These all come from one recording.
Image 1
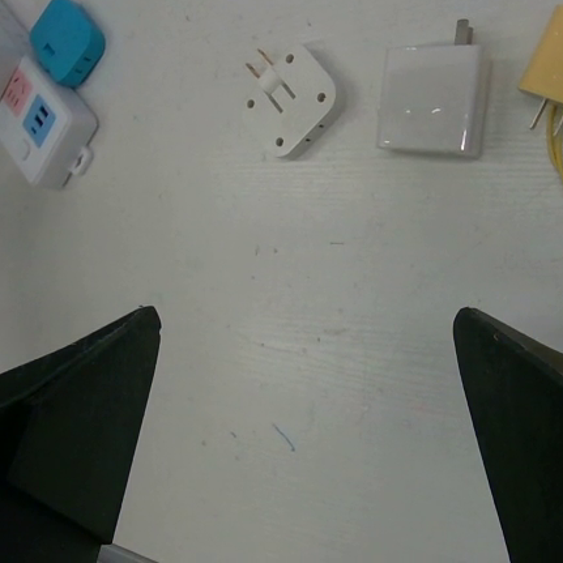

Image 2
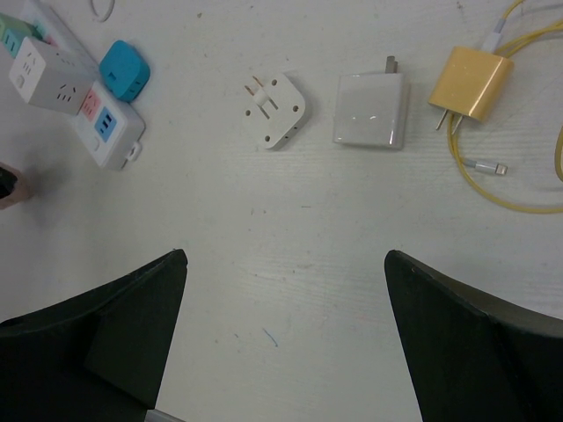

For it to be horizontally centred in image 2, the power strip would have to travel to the right.
